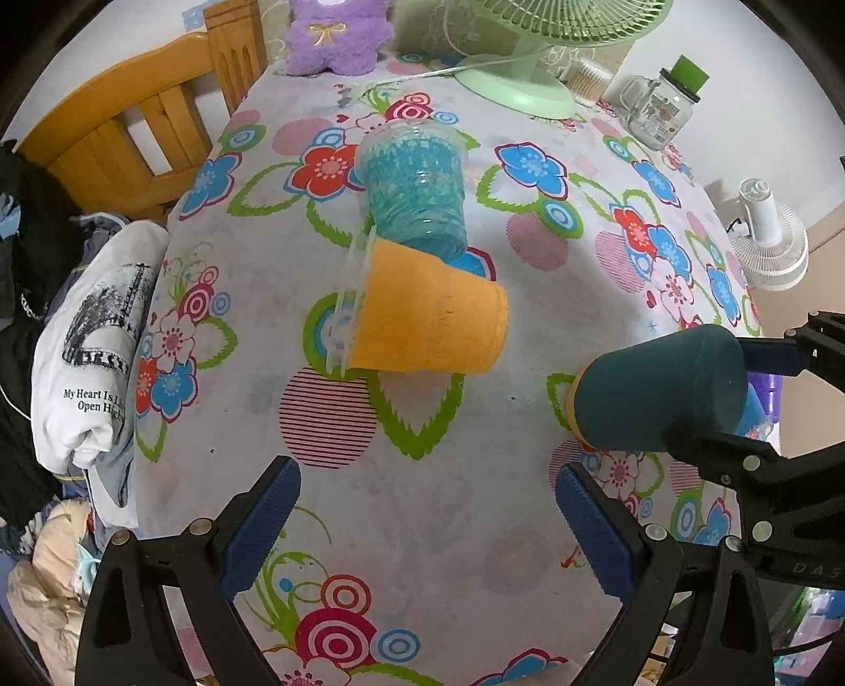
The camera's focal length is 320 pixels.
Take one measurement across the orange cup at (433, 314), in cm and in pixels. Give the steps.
Physical span ~ 5.3 cm
Edge pixels: (422, 370), (444, 263)
Span in the image = sqrt((444 - 422)**2 + (370 - 263)**2) = 109 px
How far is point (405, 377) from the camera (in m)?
0.19
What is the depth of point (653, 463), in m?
0.20
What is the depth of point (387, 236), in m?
0.17
